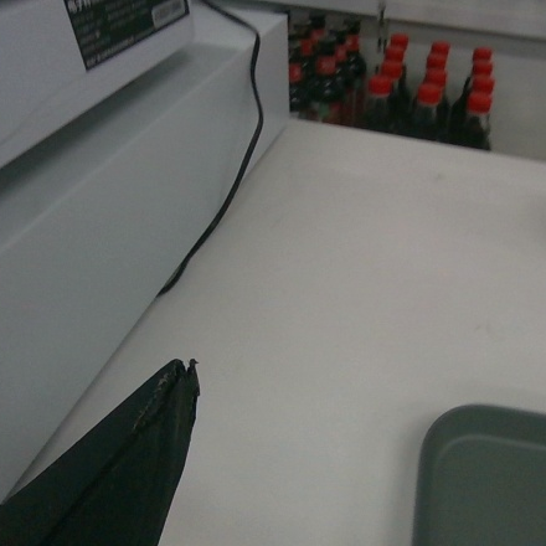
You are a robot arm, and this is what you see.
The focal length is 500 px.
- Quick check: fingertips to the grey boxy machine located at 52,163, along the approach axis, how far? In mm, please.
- 153 mm
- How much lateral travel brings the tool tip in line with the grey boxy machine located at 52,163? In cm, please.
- Left: 15 cm
